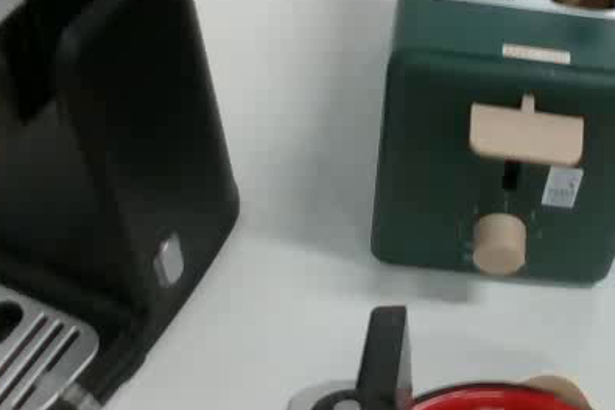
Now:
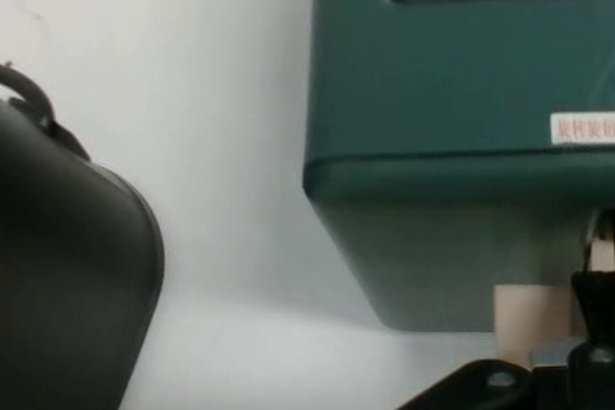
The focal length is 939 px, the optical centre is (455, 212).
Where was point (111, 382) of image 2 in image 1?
[201, 258]
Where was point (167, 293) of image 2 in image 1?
[236, 230]
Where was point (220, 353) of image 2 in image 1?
[265, 263]
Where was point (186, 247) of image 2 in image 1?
[249, 206]
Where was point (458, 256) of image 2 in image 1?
[444, 139]
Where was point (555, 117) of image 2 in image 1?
[504, 45]
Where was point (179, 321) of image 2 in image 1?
[241, 244]
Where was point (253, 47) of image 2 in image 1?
[303, 110]
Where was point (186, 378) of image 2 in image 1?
[241, 273]
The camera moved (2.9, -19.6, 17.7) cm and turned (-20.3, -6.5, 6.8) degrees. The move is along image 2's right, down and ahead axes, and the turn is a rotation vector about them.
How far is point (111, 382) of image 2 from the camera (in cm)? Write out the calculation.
Same point in image 1: (201, 258)
Lens distortion: small
Without the rotation = (201, 258) rotated by (20.3, 6.5, -6.8) degrees = (292, -56)
Disparity in y = -56 - 382 = -438 px
Pixels from centre = -56 - 212 = -268 px
Depth = (focal length * move down - pixels from centre * move ahead) / disparity = (939 * (-19.6) - (-268) * 17.7) / (-438) = (-18404.4 - (-4743.6)) / (-438) = -13660.8 / (-438) = 31.2 cm
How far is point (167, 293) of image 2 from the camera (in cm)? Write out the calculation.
Same point in image 1: (236, 230)
Lens distortion: small
Without the rotation = (236, 230) rotated by (20.3, 6.5, -6.8) degrees = (322, -90)
Disparity in y = -90 - 293 = -383 px
Pixels from centre = -90 - 212 = -302 px
Depth = (focal length * move down - pixels from centre * move ahead) / disparity = (939 * (-19.6) - (-302) * 17.7) / (-383) = (-18404.4 - (-5345.4)) / (-383) = -13059 / (-383) = 34.1 cm
